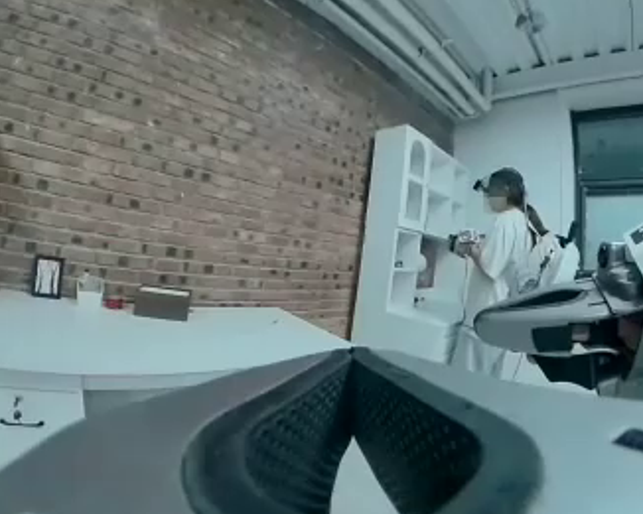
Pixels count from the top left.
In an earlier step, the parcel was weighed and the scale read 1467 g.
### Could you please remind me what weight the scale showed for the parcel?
The scale showed 1467 g.

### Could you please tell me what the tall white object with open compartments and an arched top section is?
A shelving unit

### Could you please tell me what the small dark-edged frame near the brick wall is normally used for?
Displaying a picture or photo

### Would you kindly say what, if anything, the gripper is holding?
The gripper does not appear to be holding anything.

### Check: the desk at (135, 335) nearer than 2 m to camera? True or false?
True.

